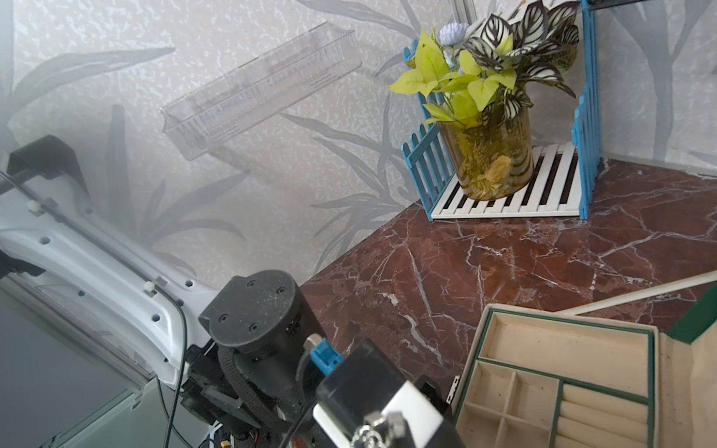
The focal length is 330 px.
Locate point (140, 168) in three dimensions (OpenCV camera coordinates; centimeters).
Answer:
(-40.4, -9.4, 65.0)

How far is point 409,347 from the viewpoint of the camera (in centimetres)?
47.4

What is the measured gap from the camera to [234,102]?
25.29 inches

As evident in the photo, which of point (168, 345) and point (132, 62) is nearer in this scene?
point (168, 345)

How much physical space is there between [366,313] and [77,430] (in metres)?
0.693

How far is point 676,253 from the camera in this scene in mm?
385

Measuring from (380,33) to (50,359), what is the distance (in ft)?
3.056

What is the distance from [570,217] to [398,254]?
31.2cm

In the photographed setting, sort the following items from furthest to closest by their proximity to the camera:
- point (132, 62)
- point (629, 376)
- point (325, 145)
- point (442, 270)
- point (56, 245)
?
point (325, 145) → point (132, 62) → point (442, 270) → point (629, 376) → point (56, 245)

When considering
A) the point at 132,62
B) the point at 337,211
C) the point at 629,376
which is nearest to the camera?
the point at 629,376

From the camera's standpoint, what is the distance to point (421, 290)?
0.552m

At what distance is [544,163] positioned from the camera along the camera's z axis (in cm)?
62.8

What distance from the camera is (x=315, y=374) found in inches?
8.52

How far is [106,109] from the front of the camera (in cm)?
61.0

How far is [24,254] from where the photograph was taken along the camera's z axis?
0.846 feet

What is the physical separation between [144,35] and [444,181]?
61.0 centimetres

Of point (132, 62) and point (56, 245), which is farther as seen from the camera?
point (132, 62)

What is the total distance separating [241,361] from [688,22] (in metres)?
0.663

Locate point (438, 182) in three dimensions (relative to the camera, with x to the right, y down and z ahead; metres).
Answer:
(0.178, -0.084, 0.715)

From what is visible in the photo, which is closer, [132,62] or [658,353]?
[658,353]

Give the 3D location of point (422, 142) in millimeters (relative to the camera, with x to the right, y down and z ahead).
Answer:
(131, -151, 659)

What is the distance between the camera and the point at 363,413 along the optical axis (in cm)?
11.7

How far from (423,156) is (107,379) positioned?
0.821 meters
